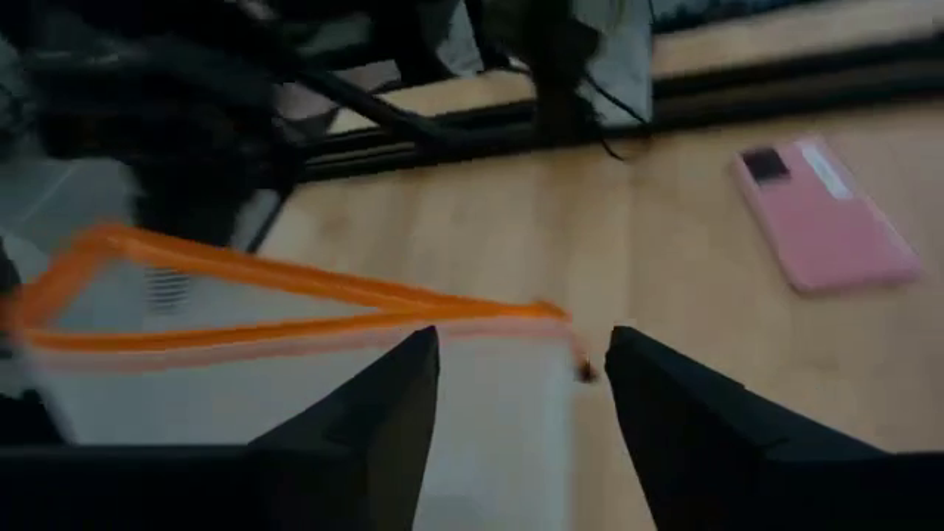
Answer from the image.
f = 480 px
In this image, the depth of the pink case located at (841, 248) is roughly 33 centimeters.
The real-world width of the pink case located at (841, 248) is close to 8 centimeters.
